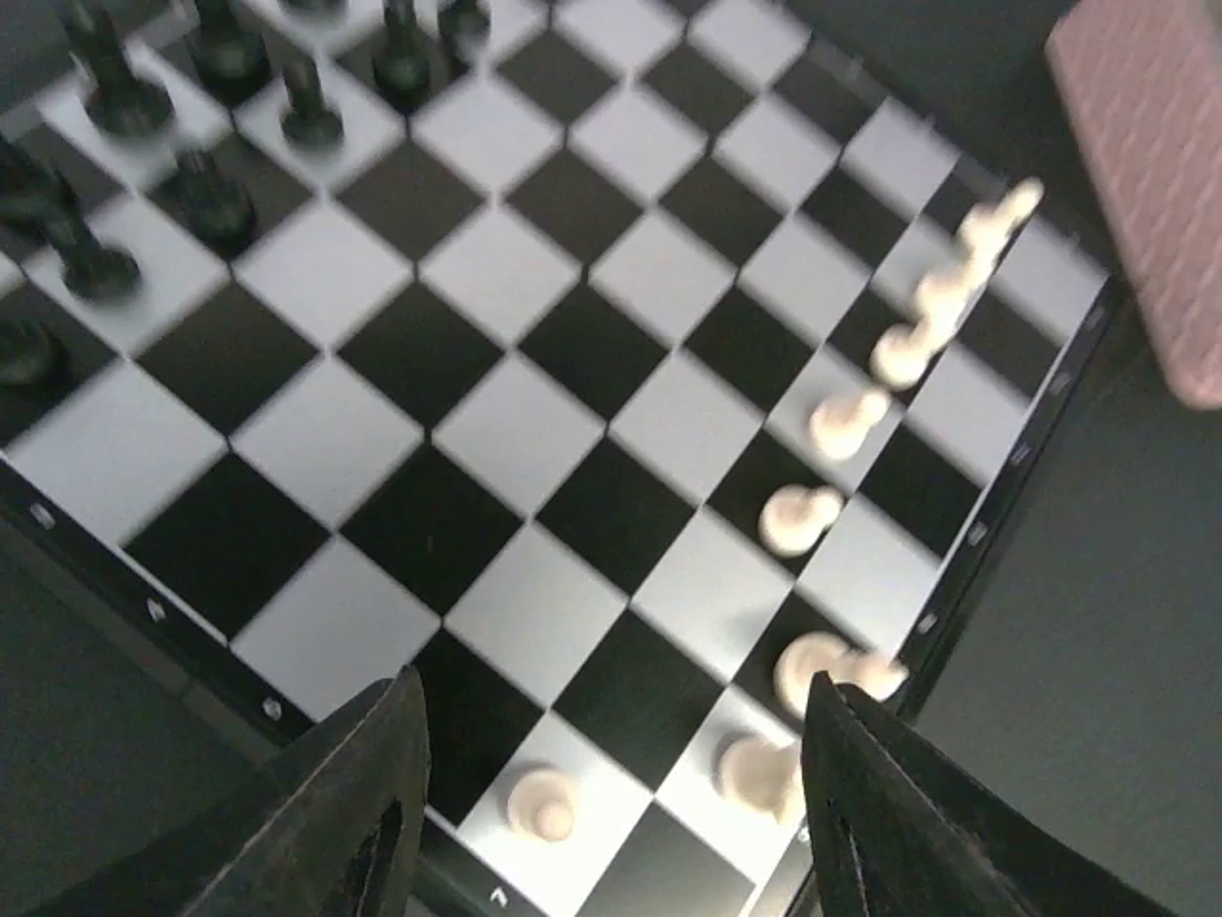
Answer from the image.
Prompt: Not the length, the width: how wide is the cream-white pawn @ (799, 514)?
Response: 1.5 centimeters

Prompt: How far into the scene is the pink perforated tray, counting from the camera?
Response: 27.0 centimeters

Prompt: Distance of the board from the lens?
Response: 18.6 centimeters

